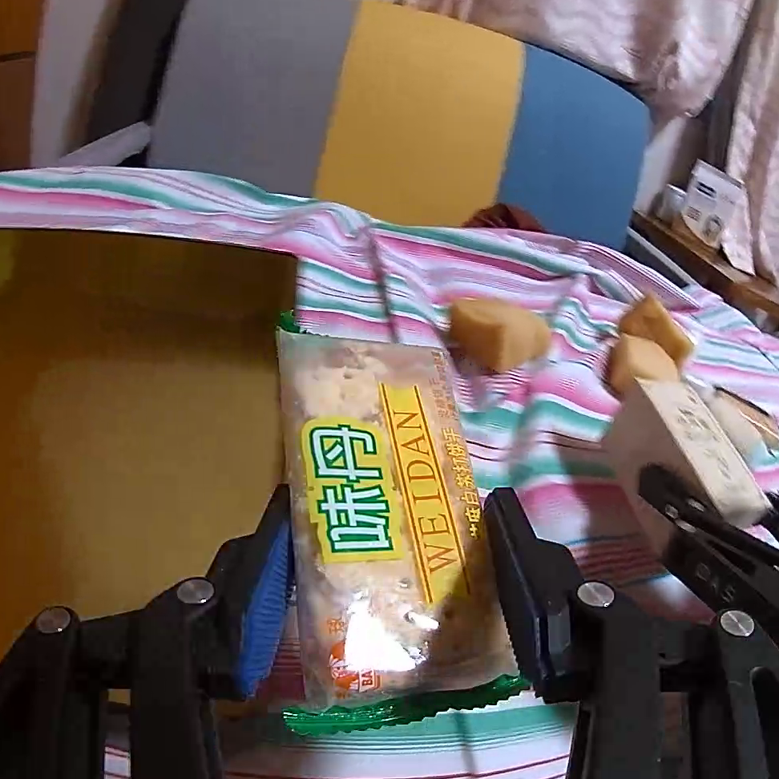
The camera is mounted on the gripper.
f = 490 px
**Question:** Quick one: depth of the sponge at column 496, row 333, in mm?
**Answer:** 335 millimetres

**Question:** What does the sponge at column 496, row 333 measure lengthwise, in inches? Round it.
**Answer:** 3 inches

